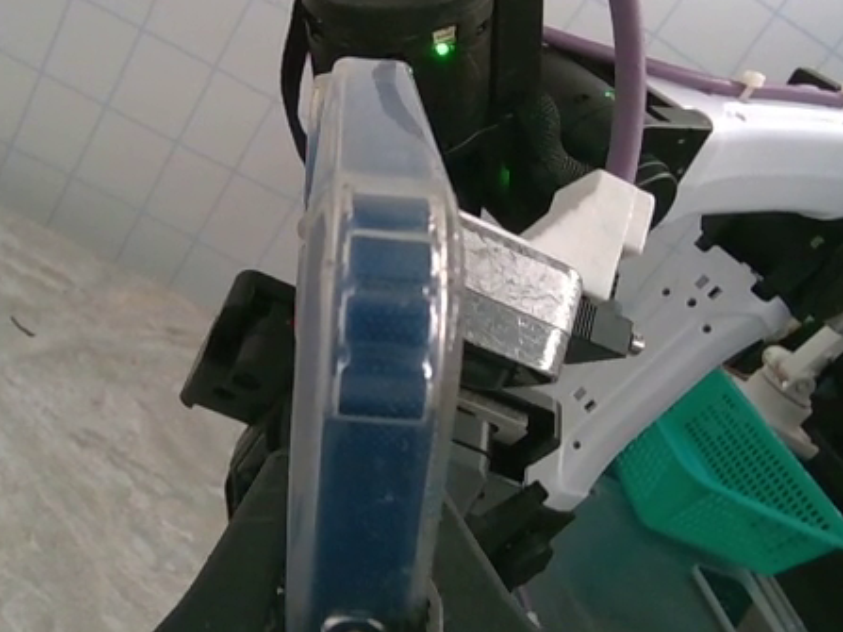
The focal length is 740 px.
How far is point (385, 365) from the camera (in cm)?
5.6
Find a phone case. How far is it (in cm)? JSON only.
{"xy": [372, 346], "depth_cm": 5.6}
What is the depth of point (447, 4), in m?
0.202
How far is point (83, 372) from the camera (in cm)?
57.9
